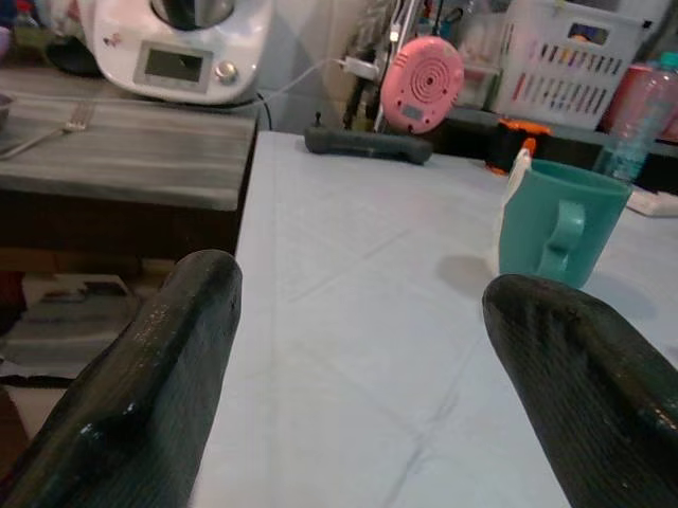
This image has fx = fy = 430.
farther from camera: the spot at pixel x=422, y=347 or the spot at pixel x=424, y=397?
Options: the spot at pixel x=424, y=397 | the spot at pixel x=422, y=347
the spot at pixel x=422, y=347

farther from camera: the mug seen at x=560, y=221 or the spot at pixel x=128, y=343?
Options: the mug seen at x=560, y=221 | the spot at pixel x=128, y=343
the mug seen at x=560, y=221

farther from camera: the spot at pixel x=201, y=291 or the spot at pixel x=353, y=341?
Options: the spot at pixel x=353, y=341 | the spot at pixel x=201, y=291
the spot at pixel x=353, y=341

farther from camera: the spot at pixel x=171, y=186 or the spot at pixel x=197, y=66?
Options: the spot at pixel x=171, y=186 | the spot at pixel x=197, y=66
the spot at pixel x=197, y=66

Give the 3D distance separating the spot at pixel x=424, y=397 and the spot at pixel x=171, y=186.
Options: 31.6 cm | 15.6 cm
31.6 cm

